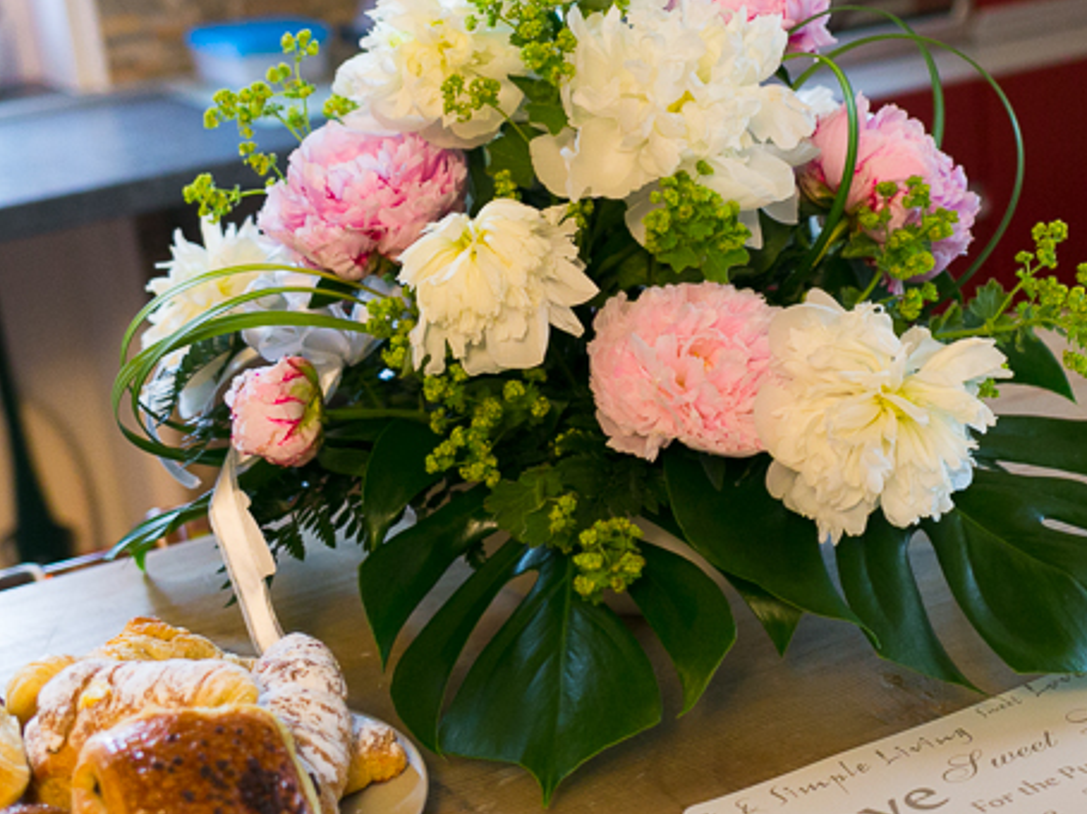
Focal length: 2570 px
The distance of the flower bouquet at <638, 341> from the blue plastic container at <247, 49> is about 52.1 inches.
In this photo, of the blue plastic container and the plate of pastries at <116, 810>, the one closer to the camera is the plate of pastries.
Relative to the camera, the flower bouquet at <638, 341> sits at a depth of 42.1 inches.
